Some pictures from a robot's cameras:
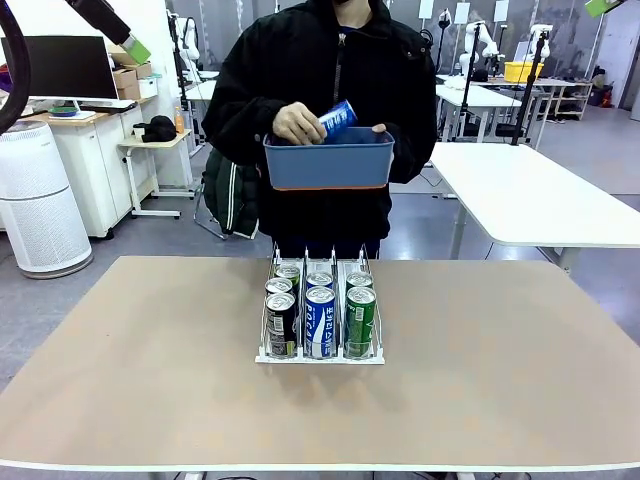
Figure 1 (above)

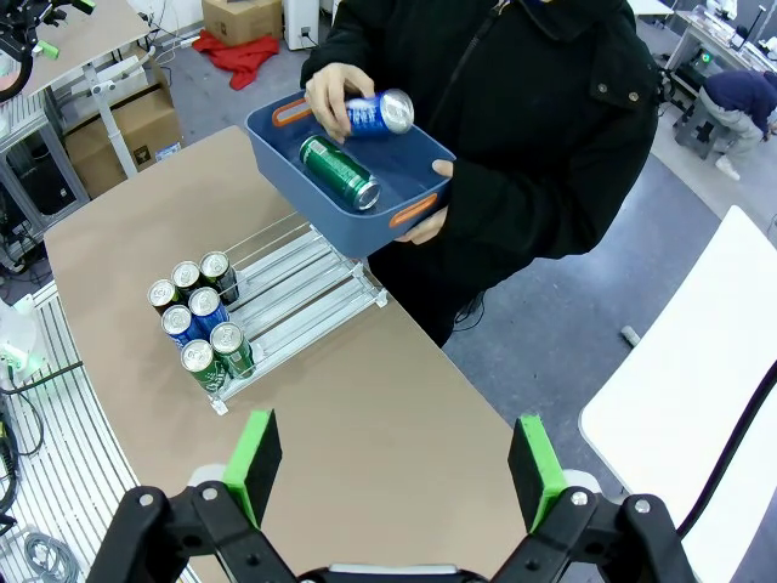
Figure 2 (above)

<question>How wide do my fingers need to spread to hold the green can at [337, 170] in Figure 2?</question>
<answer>approx. 5.1 centimetres</answer>
